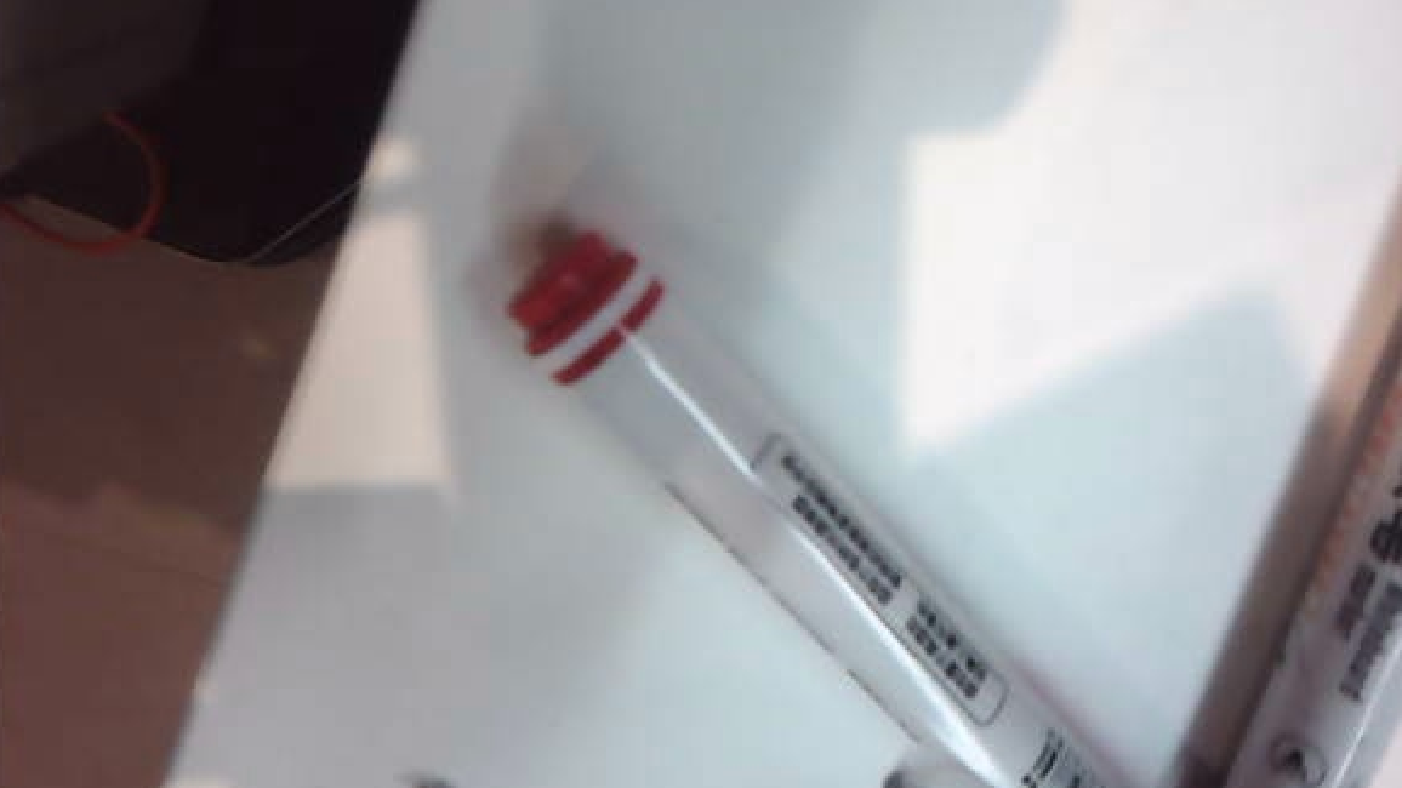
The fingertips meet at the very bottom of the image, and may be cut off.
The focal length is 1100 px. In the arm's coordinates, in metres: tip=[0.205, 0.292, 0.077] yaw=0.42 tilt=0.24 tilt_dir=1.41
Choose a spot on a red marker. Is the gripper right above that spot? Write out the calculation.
Red marker: pixel (811, 554)
Where the gripper would land: (662, 516)
Offset right in the picture ~ 0.017 m
Offset up in the picture ~ 0.003 m
Picture right, in the arm's axes = (cos(yaw), sin(yaw)) = (cos(0.42), sin(0.42)) = (0.913, 0.408)
Picture up, in the arm's axes = (-sin(yaw), cos(yaw)) = (-0.408, 0.913)
Move = offset right * picture right + offset up * picture up = 0.017 * (0.913, 0.408) + 0.003 * (-0.408, 0.913) = (0.014, 0.010) m
Goal = tip + move = (0.205, 0.292) + (0.014, 0.010) = (0.219, 0.302) m
Distance to move = sqrt(0.014**2 + 0.010**2) = 0.017 m
Lined up (within 0.02 m)? 0.017 < 0.02, so yes
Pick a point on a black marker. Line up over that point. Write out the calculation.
Black marker: pixel (1393, 580)
Where the gripper would land: (662, 516)
Offset right in the picture ~ 0.087 m
Offset up in the picture ~ -0.003 m
Picture right, in the arm's axes = (cos(yaw), sin(yaw)) = (cos(0.42), sin(0.42)) = (0.913, 0.408)
Picture up, in the arm's axes = (-sin(yaw), cos(yaw)) = (-0.408, 0.913)
Move = offset right * picture right + offset up * picture up = 0.087 * (0.913, 0.408) + (-0.003) * (-0.408, 0.913) = (0.081, 0.033) m
Goal = tip + move = (0.205, 0.292) + (0.081, 0.033) = (0.286, 0.325) m
Distance to move = sqrt(0.081**2 + 0.033**2) = 0.087 m
Already lined up (within 0.02 m)? 0.087 >= 0.02, so no
